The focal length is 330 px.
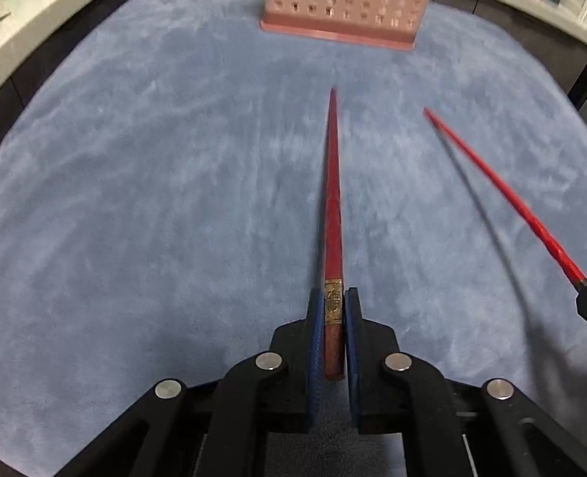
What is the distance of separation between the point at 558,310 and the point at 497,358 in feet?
0.23

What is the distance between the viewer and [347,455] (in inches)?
5.12

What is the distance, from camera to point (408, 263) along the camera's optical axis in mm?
184

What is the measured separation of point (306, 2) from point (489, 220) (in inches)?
11.04

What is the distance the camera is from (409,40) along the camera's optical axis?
1.039 feet

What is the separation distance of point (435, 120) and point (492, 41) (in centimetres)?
33.2

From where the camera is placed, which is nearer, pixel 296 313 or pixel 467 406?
pixel 467 406

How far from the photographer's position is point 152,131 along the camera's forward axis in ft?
0.71

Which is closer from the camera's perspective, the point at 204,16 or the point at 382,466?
the point at 382,466

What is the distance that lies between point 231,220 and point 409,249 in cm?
10.6

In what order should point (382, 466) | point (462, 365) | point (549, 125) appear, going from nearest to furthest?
point (382, 466) < point (462, 365) < point (549, 125)

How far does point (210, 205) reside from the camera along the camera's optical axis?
19.1 cm

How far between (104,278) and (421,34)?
44.6 cm

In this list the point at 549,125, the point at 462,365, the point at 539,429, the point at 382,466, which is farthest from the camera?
the point at 549,125

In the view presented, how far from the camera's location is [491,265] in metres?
0.19

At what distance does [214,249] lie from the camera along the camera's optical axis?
0.585 ft

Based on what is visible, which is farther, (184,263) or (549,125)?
(549,125)

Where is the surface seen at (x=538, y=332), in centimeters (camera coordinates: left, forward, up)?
(-15.5, 16.4, -6.6)

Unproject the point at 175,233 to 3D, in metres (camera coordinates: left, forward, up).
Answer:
(0.068, 0.180, 0.002)

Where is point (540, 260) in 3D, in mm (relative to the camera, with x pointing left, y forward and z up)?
(-179, 191, -20)

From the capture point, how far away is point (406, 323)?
0.17 metres

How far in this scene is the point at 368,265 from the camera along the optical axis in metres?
0.18

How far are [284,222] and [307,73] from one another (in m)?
0.16
